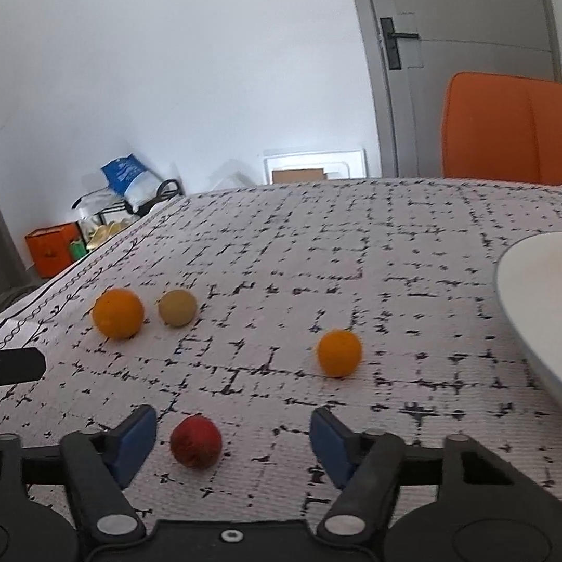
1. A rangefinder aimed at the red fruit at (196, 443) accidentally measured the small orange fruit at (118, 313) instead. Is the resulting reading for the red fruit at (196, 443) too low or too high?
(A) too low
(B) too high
(B)
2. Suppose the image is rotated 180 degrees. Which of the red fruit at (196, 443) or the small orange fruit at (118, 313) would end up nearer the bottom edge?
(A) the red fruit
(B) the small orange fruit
(B)
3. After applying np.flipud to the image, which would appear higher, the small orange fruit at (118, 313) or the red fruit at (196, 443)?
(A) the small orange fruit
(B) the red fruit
(B)
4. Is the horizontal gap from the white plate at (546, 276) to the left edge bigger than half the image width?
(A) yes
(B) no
(A)
